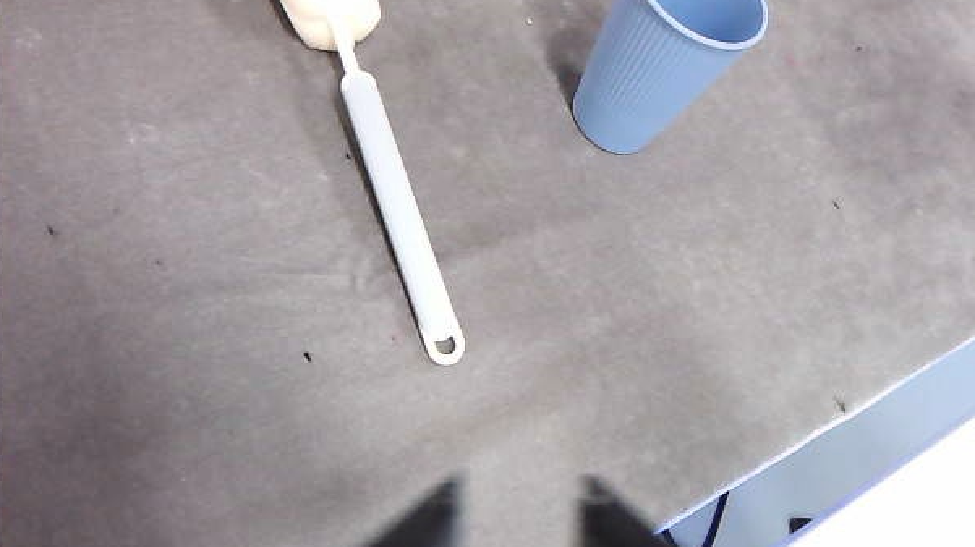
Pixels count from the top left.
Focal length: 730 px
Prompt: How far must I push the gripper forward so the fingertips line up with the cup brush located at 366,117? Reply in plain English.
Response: Looking down the gripper's axis, the fingertips are behind the cup brush located at 366,117 by 29cm.

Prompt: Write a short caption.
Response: A blue cup and a white-handled tool on a grey tabletop.

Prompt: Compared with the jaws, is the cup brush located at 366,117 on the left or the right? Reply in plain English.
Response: The cup brush located at 366,117 is positioned to the gripper's left.

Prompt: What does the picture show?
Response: A white-handled utensil and a ribbed blue cup sit on a grey surface, with dark gripper tips at the bottom edge.

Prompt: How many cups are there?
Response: There is one cup.

